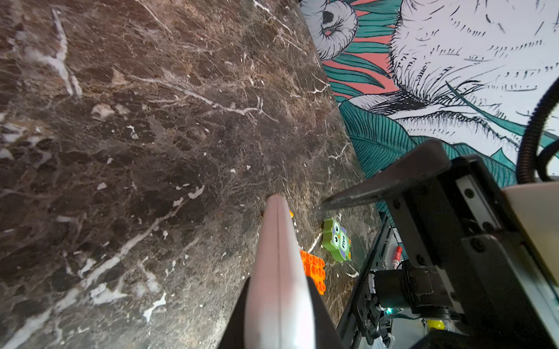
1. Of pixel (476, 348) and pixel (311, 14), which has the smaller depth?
pixel (476, 348)
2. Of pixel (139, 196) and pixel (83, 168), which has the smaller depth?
pixel (83, 168)
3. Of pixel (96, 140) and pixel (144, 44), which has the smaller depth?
pixel (96, 140)
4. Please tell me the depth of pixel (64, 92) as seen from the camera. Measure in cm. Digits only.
16.8
